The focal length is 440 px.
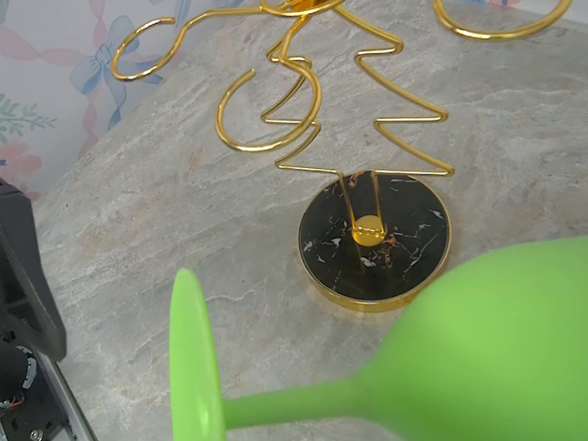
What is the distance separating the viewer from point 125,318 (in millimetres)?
520

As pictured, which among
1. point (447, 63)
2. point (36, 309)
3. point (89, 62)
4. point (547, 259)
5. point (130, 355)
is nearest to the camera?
point (547, 259)

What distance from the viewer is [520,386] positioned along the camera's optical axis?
12.3 cm

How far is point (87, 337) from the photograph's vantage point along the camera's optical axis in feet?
1.700

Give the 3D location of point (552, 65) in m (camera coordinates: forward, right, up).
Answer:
(0.567, 0.291, 0.166)

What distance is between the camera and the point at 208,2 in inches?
32.42

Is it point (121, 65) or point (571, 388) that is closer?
point (571, 388)

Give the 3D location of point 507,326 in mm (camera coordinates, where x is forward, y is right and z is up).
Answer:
(128, 55, -27)

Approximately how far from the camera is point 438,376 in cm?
12.7

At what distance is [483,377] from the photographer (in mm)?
124

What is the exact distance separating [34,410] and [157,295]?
188 mm

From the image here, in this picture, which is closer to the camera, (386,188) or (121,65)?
(386,188)

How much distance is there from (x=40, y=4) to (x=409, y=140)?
1.808ft

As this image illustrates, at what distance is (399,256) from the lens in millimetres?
463

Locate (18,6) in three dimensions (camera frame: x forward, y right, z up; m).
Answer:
(0.582, -0.396, 0.288)

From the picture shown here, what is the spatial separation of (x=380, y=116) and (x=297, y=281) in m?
0.235

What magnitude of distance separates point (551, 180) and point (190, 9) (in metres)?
0.637

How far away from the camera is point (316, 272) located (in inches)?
18.67

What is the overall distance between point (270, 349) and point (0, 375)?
0.314 metres

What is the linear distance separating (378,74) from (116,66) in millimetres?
433

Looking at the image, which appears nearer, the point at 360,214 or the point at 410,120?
the point at 360,214

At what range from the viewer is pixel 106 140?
71.0 centimetres

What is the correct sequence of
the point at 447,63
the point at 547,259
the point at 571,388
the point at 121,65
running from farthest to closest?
the point at 121,65
the point at 447,63
the point at 547,259
the point at 571,388
